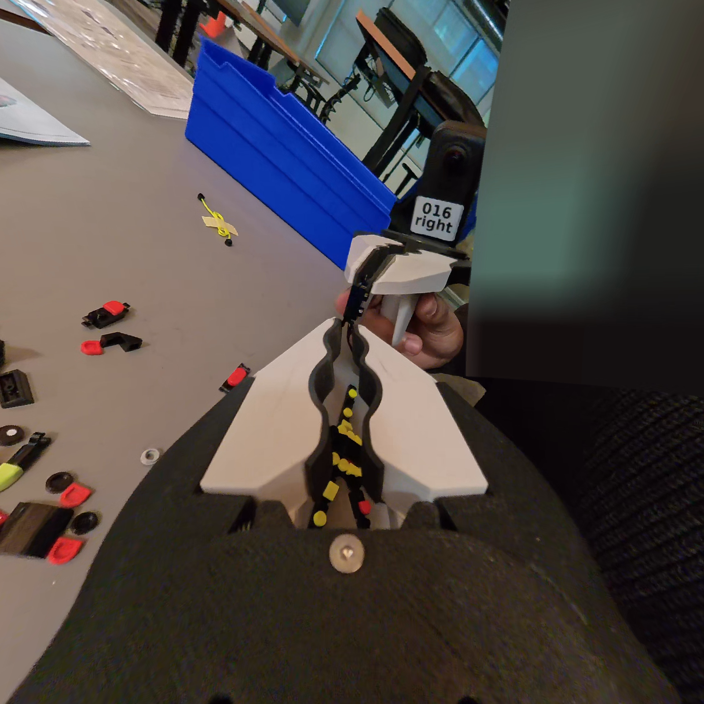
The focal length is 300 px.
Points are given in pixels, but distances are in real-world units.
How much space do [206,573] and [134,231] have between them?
26.6 centimetres

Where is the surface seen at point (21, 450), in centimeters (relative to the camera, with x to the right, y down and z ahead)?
(-13.0, 3.9, 11.6)

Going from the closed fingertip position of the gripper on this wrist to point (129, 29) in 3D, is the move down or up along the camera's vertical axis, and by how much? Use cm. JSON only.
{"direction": "up", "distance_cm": 51.4}

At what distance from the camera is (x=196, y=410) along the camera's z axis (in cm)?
17.6

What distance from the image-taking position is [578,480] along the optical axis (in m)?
0.169

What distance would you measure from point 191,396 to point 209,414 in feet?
0.371

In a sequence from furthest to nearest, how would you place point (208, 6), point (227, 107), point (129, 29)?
point (208, 6)
point (129, 29)
point (227, 107)

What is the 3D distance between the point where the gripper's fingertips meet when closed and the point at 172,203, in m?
0.249

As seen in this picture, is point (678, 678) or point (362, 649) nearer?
point (362, 649)

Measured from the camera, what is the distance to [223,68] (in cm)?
32.4

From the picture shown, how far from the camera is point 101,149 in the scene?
10.35 inches

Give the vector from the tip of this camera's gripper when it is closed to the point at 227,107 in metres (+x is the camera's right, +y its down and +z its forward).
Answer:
(-0.146, -0.273, 0.195)

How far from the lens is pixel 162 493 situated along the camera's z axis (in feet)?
0.206

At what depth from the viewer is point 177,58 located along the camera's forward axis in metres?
2.220

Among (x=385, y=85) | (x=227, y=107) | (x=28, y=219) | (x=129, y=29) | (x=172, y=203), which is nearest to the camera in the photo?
(x=28, y=219)

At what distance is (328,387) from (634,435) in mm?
161

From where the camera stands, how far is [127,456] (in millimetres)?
141

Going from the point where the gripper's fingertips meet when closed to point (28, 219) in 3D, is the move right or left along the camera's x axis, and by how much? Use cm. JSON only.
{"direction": "left", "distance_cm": 19.8}

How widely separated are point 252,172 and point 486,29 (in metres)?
6.471

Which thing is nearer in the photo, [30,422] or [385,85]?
[30,422]

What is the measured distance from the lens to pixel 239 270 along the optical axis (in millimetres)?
284

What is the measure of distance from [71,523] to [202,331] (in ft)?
0.420

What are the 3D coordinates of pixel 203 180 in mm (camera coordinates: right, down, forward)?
(-173, -199, 343)

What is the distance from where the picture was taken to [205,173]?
358 millimetres

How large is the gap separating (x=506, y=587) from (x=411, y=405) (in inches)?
1.79

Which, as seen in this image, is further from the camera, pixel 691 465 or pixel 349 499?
pixel 349 499

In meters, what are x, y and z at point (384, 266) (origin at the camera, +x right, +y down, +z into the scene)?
(0.015, -0.040, 0.140)
